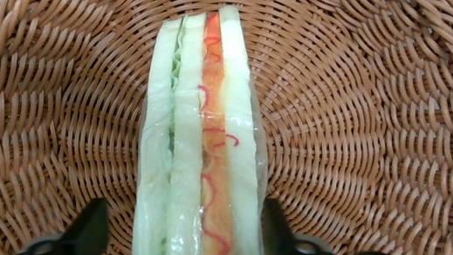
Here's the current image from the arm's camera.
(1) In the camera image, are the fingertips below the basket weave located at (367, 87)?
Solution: Yes
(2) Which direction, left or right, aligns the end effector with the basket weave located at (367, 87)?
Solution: Right
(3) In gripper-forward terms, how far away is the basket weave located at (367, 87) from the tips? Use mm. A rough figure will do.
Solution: Around 65mm
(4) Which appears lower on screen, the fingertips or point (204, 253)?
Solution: Point (204, 253)
